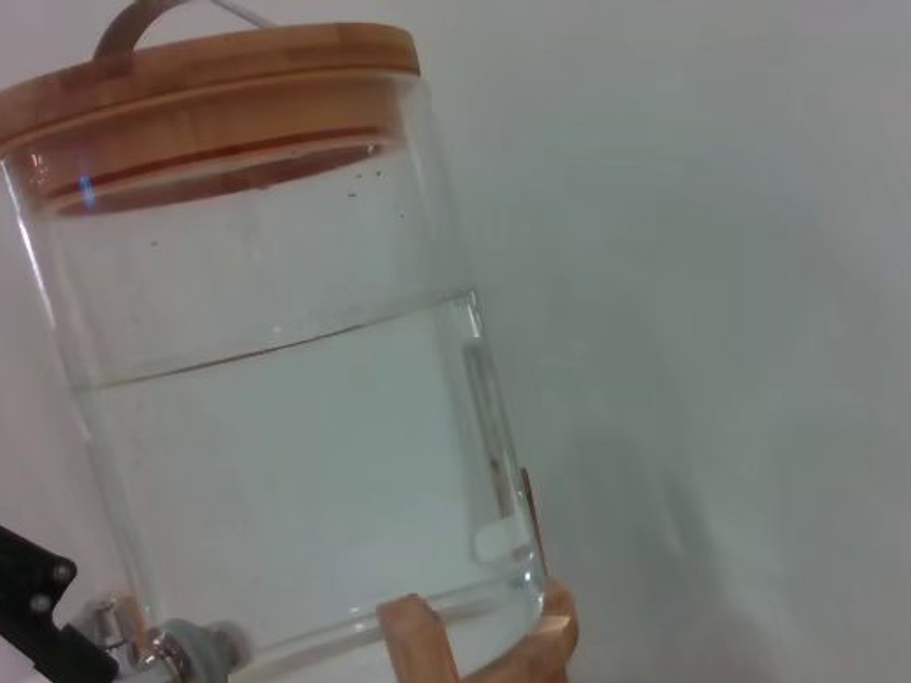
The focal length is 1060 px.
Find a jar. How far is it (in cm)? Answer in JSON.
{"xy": [230, 197], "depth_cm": 32.8}
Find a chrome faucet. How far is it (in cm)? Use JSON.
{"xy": [190, 659], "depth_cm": 35.7}
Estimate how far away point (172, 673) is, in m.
0.356
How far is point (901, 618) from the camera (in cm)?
43.0
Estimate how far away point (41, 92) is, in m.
0.311
